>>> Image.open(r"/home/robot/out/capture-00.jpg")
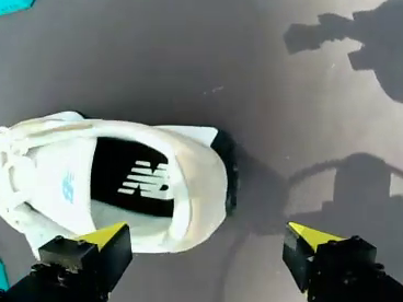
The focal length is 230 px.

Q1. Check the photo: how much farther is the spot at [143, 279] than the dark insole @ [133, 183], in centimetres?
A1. 4.7 centimeters.

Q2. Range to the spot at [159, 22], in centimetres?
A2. 22.0 centimeters.

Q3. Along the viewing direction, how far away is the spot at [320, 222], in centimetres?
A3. 21.6 centimeters.

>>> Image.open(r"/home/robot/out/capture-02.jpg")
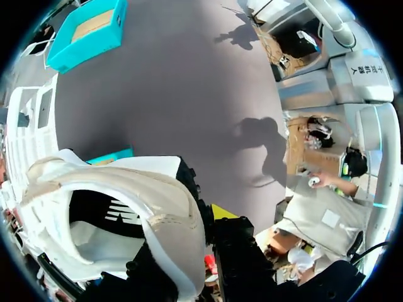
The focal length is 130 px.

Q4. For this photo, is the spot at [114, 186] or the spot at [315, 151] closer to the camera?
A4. The spot at [114, 186].

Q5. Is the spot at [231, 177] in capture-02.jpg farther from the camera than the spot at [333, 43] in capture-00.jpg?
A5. Yes.

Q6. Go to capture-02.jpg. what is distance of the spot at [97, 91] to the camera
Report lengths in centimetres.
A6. 31.7 centimeters.

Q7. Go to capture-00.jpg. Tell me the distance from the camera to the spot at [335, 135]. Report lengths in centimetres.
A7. 21.2 centimeters.

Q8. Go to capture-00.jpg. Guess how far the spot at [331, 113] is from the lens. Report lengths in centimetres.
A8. 21.2 centimeters.

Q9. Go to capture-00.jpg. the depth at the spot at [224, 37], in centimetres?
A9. 21.7 centimeters.

